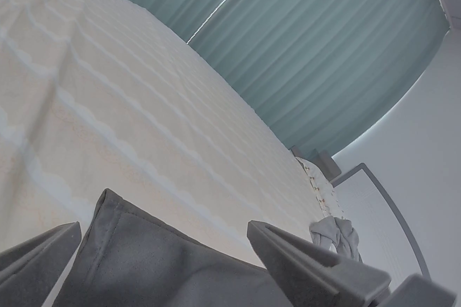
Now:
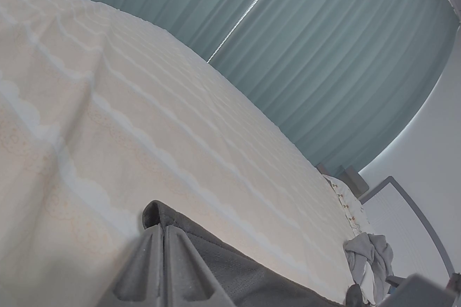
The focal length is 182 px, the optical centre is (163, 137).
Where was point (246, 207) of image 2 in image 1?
[205, 192]
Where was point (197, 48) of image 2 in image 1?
[177, 28]
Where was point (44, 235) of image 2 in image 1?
[16, 224]
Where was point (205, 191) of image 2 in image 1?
[163, 179]
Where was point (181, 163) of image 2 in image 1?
[141, 153]
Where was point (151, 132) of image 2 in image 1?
[113, 124]
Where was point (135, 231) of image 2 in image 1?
[92, 216]
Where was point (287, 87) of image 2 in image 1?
[266, 71]
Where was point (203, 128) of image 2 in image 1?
[169, 116]
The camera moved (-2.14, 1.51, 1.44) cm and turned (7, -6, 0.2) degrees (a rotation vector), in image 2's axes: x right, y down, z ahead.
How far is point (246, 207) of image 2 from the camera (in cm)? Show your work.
In image 1: (205, 192)
Lens distortion: too large to triangulate
Depth by eye ~ 19.3 cm
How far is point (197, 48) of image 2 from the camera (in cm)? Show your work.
In image 1: (177, 28)
Lens distortion: too large to triangulate
Depth by eye ~ 131.4 cm
